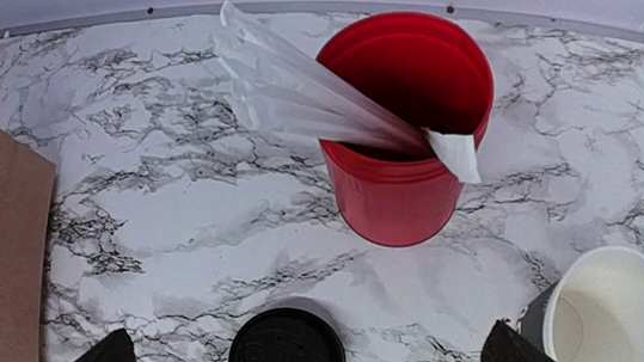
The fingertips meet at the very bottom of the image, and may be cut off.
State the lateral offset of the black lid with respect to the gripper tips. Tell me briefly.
About 1.4 centimeters to the left, I think.
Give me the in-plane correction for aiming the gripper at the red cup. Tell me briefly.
Roughly 7.4 centimeters to the right and 2.3 centimeters up.
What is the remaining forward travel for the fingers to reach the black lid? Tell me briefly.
12.1 centimeters from the fingertips.
